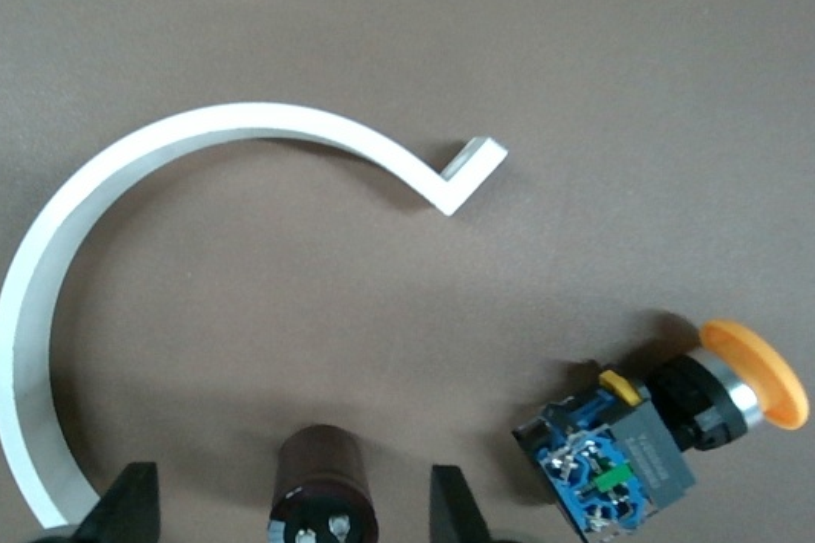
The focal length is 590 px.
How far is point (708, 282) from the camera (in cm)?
19.5
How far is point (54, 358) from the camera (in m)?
0.19
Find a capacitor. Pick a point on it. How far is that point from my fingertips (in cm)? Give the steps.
Where the fingertips would meet: pixel (293, 509), depth ~ 16.4 cm
Capacitor: pixel (321, 525), depth ~ 15.0 cm
Forward = object depth - fingertip depth = 15.0 - 16.4 = -1.4 cm
Right of the fingertips ~ 0.8 cm
Down from the fingertips ~ -0.1 cm
Total distance = sqrt(forward**2 + right**2 + down**2) = sqrt((-1.4)**2 + 0.8**2 + (-0.1)**2) = 1.6 cm
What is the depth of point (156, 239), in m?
0.19
